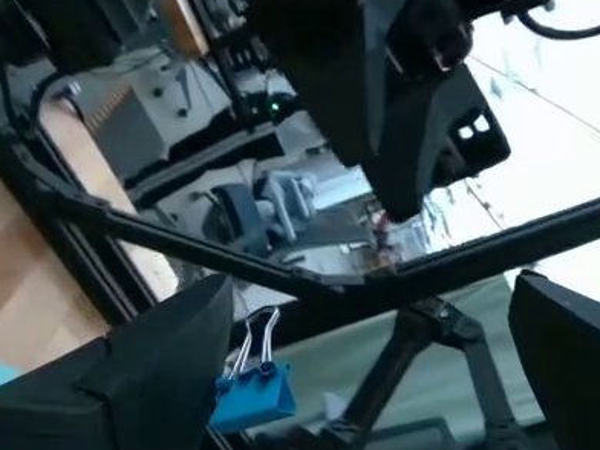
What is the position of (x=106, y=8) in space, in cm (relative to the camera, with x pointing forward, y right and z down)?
(38.7, -14.8, -16.7)

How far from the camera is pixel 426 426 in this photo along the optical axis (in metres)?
1.85

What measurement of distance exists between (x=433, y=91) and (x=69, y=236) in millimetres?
409

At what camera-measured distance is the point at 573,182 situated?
133.23 inches

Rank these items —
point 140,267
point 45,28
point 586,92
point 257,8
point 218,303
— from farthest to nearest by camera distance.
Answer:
point 586,92, point 140,267, point 45,28, point 257,8, point 218,303

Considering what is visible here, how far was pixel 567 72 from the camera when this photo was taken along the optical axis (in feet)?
11.64

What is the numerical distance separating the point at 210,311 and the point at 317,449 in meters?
0.64

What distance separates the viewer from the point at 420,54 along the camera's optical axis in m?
0.21

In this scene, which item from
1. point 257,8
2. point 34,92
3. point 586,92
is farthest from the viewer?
point 586,92

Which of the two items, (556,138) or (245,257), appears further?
(556,138)

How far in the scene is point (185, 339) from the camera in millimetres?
80

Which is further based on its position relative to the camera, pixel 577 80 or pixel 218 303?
pixel 577 80

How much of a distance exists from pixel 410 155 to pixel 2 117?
40.7cm

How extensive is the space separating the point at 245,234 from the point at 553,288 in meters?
2.22

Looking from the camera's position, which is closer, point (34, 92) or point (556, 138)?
point (34, 92)

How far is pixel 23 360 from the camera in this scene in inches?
16.10

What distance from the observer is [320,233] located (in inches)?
105.13

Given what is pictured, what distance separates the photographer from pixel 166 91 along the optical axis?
3278 mm

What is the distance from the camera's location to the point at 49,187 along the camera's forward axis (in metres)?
0.47

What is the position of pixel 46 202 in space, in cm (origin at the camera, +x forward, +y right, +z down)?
(46.8, -23.0, -2.1)

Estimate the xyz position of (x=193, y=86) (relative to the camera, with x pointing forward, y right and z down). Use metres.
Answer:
(3.272, -0.688, -0.906)

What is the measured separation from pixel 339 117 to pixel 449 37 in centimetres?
8.9

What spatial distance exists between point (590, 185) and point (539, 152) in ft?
1.53
